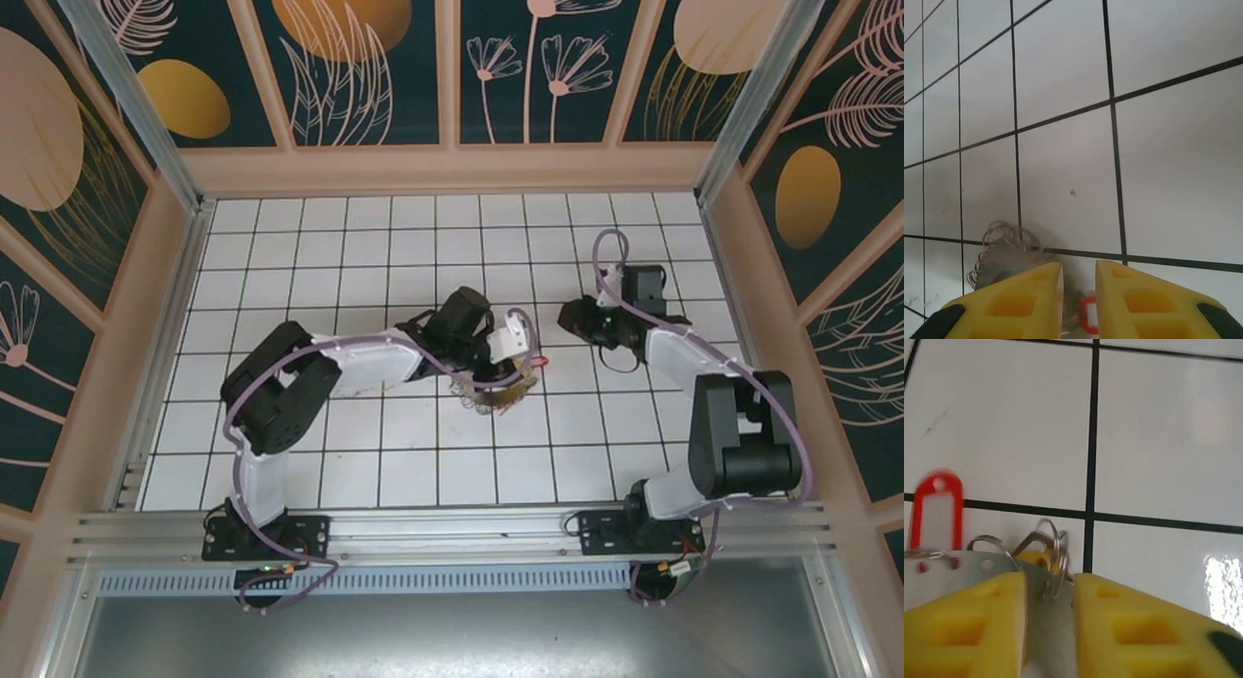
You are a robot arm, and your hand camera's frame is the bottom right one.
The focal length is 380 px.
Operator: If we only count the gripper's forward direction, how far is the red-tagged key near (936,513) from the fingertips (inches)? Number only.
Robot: 2.7
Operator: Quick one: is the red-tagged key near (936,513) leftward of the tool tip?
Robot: yep
